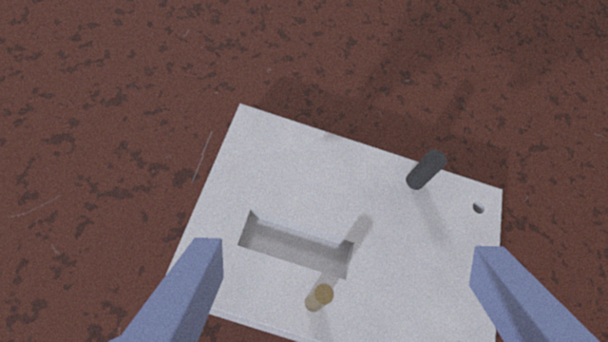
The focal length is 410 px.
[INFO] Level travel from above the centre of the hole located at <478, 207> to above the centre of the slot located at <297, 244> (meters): 0.095
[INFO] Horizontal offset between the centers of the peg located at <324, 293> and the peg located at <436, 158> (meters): 0.080
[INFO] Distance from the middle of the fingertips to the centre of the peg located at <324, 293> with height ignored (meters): 0.003
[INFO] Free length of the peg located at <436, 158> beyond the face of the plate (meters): 0.024
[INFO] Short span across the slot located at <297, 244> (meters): 0.018
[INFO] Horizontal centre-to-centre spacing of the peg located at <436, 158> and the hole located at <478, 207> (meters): 0.035
